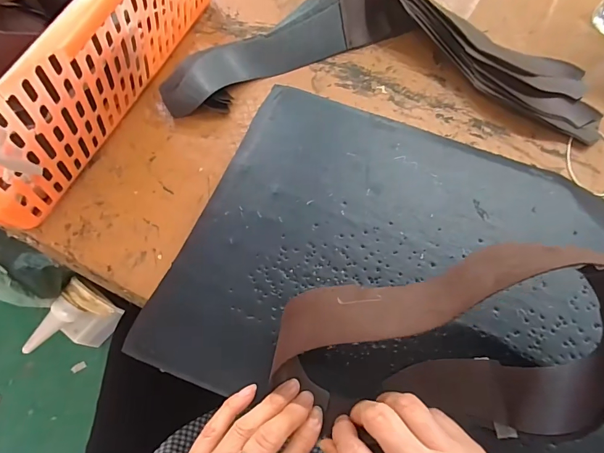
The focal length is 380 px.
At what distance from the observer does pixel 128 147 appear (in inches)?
15.82

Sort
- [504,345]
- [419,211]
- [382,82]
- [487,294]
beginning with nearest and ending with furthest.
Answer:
[487,294], [504,345], [419,211], [382,82]

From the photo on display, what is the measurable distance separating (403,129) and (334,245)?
15.4 centimetres

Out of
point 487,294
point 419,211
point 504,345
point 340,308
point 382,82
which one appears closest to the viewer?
point 487,294

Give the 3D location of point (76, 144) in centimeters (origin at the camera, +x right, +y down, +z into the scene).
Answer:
(-20.4, -7.4, 34.2)

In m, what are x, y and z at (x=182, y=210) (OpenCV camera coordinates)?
(-0.117, -0.015, 0.371)

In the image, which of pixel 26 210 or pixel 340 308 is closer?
pixel 340 308

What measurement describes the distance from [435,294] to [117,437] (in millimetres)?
424

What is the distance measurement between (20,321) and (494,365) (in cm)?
113.6

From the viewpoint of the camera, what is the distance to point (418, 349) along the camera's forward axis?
0.30 meters

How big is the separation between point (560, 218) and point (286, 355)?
0.958 ft

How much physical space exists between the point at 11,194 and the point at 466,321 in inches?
15.27

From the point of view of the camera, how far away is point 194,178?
0.39 metres

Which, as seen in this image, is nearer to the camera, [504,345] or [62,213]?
[504,345]

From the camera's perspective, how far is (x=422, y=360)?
0.990 feet

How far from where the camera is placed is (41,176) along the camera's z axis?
31.9 cm

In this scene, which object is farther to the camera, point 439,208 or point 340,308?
point 439,208

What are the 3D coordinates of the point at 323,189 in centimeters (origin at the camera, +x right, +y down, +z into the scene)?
(2.1, -3.5, 36.4)

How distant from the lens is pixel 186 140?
40.8 centimetres

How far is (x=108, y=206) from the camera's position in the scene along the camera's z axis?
0.37 m

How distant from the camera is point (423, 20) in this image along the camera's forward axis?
448 millimetres

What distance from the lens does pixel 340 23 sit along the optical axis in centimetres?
45.8

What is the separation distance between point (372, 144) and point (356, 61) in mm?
140
